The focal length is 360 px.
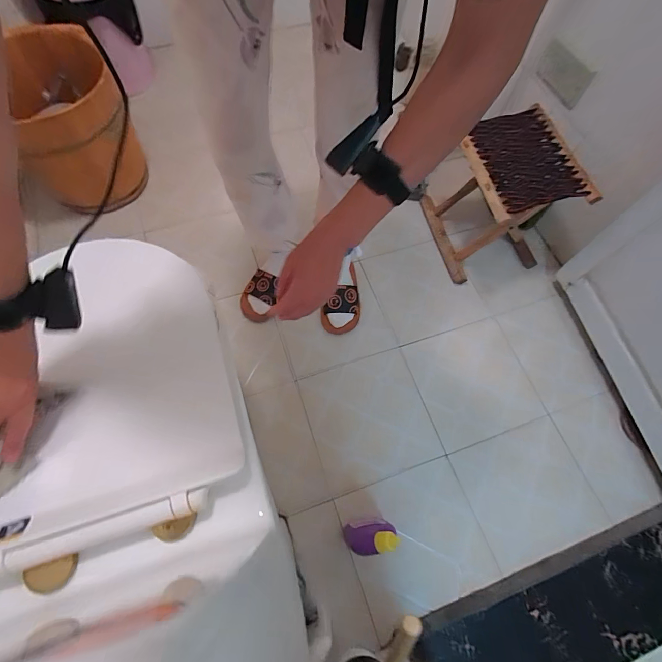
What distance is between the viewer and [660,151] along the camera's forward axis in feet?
2.400

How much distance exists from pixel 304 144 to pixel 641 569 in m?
1.441

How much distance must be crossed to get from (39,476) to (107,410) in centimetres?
10.1

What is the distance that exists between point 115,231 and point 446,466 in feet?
3.668

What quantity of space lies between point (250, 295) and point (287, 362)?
20.7cm

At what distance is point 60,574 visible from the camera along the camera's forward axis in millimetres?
419

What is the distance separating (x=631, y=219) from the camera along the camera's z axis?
30.24 inches

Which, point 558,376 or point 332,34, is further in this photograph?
point 558,376

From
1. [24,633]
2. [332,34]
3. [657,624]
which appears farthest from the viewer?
[657,624]

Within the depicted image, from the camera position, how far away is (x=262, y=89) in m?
0.565

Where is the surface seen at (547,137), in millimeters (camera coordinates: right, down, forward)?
(518, -464, 866)

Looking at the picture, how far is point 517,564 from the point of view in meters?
0.766

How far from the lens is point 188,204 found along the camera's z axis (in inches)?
45.66

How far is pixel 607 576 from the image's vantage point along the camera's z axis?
74.5cm

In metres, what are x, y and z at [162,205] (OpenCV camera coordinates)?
(-0.527, -0.394, 1.133)

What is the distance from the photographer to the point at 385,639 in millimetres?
718

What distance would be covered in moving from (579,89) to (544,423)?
2.596 feet

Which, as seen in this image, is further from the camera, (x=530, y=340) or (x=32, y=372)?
(x=530, y=340)

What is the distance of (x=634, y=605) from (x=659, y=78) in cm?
105.7

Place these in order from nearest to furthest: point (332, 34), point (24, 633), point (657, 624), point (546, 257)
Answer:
point (24, 633)
point (332, 34)
point (657, 624)
point (546, 257)

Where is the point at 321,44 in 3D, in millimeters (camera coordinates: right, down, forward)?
(-15, -423, 534)

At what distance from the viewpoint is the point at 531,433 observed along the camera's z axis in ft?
2.839

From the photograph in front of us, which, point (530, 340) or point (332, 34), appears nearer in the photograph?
point (332, 34)
